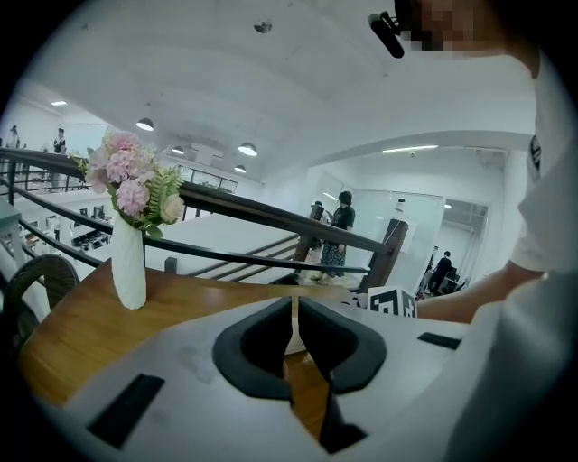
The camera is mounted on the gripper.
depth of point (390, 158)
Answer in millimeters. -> 2734 millimeters
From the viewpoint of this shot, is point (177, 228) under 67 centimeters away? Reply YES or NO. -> NO
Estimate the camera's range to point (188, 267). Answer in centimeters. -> 163.4 centimeters
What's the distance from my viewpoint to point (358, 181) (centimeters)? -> 362.7 centimeters
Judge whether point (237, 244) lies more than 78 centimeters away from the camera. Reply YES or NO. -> YES
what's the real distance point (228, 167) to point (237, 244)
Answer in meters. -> 4.820 meters
